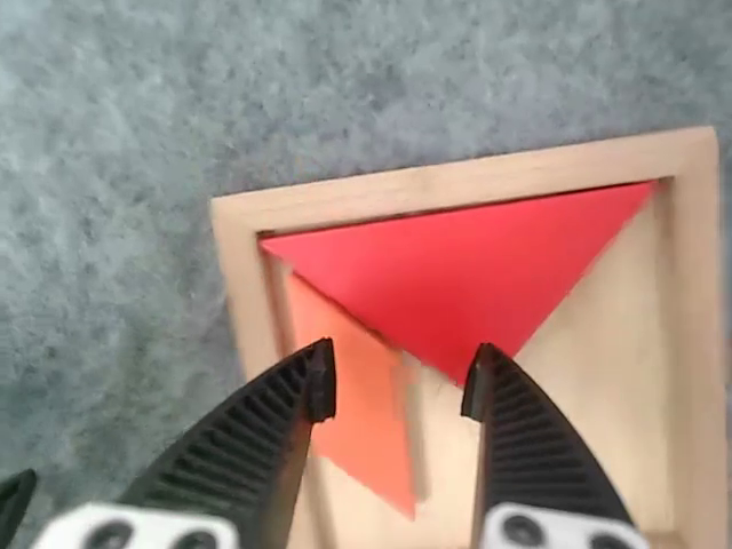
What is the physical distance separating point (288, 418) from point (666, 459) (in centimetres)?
11.0

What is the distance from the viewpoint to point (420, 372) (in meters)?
0.146

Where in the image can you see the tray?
(458, 176)

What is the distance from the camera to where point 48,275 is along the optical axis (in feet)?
0.514

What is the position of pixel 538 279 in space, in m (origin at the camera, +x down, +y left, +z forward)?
(0.003, -0.045, 0.133)

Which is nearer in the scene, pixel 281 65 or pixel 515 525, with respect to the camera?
pixel 515 525

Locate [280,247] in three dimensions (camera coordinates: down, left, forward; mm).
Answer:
(-6, 21, 137)

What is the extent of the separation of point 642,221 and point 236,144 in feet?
0.353

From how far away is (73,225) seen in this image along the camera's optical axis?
0.509 ft

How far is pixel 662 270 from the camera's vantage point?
0.135 m

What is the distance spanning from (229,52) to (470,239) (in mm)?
79

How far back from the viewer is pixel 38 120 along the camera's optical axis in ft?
0.485

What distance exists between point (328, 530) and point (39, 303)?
0.110 m

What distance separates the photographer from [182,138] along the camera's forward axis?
140mm

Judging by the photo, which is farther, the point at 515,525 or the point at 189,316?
the point at 189,316

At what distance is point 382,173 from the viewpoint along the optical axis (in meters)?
0.132

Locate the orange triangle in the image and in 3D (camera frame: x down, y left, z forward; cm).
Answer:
(359, 429), at (4.5, 0.0, 14.7)

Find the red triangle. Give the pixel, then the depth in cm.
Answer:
(458, 275), 13.5 cm

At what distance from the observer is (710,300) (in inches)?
5.16
